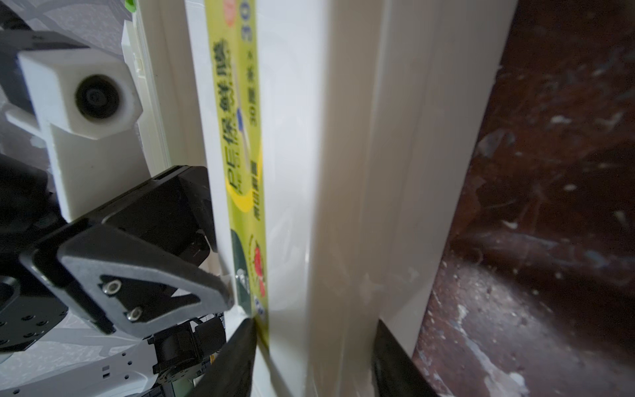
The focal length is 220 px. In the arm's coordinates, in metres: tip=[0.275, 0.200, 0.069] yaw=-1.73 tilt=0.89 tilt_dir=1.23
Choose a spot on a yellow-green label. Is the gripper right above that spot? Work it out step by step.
Yellow-green label: at (230, 14)
Spot straight below the gripper: (311, 327)
Offset right in the image: about -0.004 m
Offset up in the image: about 0.100 m
Image right, in the arm's axes = (cos(yaw), sin(yaw)) = (cos(-1.73), sin(-1.73)) = (-0.159, -0.987)
Image up, in the arm's axes = (-sin(yaw), cos(yaw)) = (0.987, -0.159)
Move = offset right * image right + offset up * image up = -0.004 * (-0.159, -0.987) + 0.100 * (0.987, -0.159) = (0.099, -0.012) m
Target = tip + move = (0.275, 0.200) + (0.099, -0.012) = (0.374, 0.188) m
Length of the move = sqrt(0.099^2 + (-0.012)^2) = 0.100 m
Lined up (within 0.02 m)? 0.100 >= 0.02, so no
